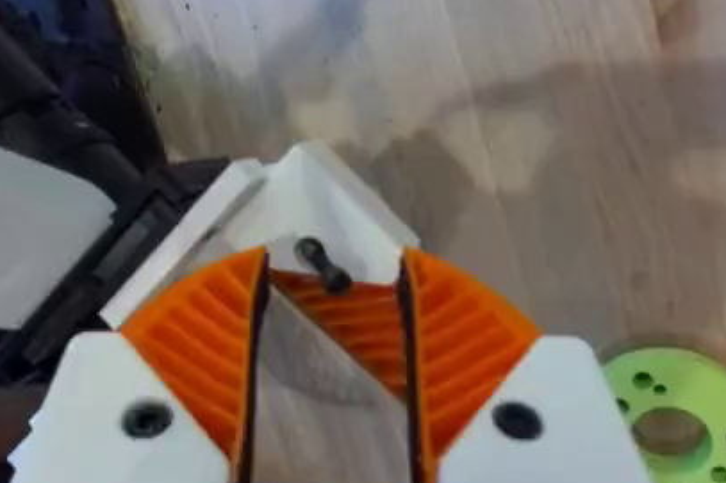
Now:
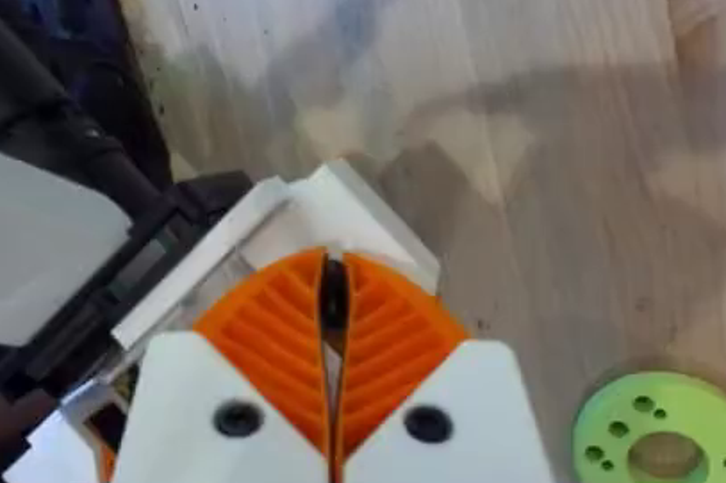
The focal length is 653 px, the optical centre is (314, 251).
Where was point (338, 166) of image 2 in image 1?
[311, 148]
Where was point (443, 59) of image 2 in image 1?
[429, 46]
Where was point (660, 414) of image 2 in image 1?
[660, 389]
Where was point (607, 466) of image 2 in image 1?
hidden
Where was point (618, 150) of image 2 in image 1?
[606, 128]
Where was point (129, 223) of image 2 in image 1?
[113, 208]
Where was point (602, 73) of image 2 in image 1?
[586, 53]
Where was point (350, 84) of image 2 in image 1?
[340, 76]
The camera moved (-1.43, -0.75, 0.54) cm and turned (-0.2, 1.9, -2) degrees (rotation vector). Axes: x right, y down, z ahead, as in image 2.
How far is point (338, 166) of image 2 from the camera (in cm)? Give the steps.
Match in image 1: (311, 148)
Lens distortion: small
Without the rotation = (311, 148) rotated by (0.2, -1.9, 2) degrees = (293, 145)
Disparity in x = 293 − 338 = -45 px
Pixels from centre = 293 − 314 = -21 px
Depth = (focal length × move right − pixels from centre × move ahead) ÷ disparity = (653 × (-1.43) − (-21) × 0.54) ÷ (-45) = (-933.79 − (-11.34)) ÷ (-45) = -922.45 ÷ (-45) = 20.5 cm
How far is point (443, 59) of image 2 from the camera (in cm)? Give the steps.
Match in image 1: (429, 46)
Lens distortion: small
Without the rotation = (429, 46) rotated by (0.2, -1.9, 2) degrees = (414, 48)
Disparity in x = 414 − 443 = -29 px
Pixels from centre = 414 − 314 = 100 px
Depth = (focal length × move right − pixels from centre × move ahead) ÷ disparity = (653 × (-1.43) − 100 × 0.54) ÷ (-29) = (-933.79 − 54) ÷ (-29) = -987.79 ÷ (-29) = 34.1 cm
